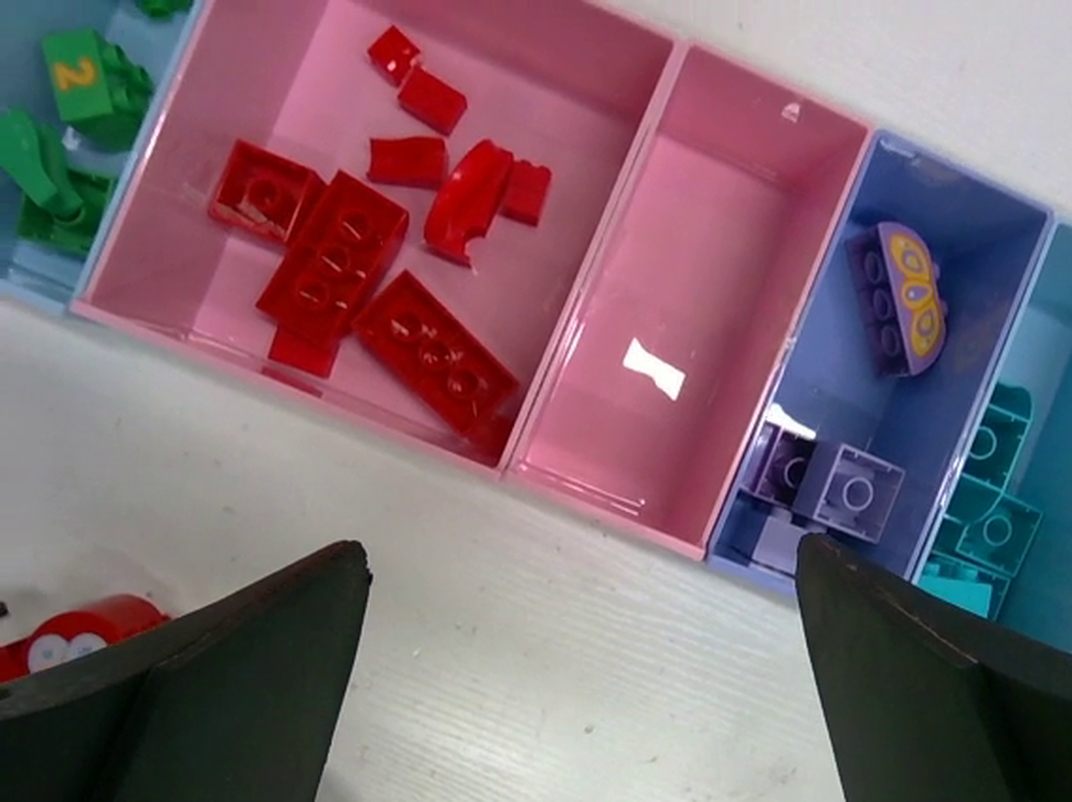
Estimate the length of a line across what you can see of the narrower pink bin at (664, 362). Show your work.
Physical size ~ 17.5 cm
Opposite edges: (600, 515), (776, 85)
Apparent size = sqrt((776 - 600)**2 + (515 - 85)**2) = 465 px
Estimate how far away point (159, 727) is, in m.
0.080
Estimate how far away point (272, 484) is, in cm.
31.4
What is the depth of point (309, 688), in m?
0.120
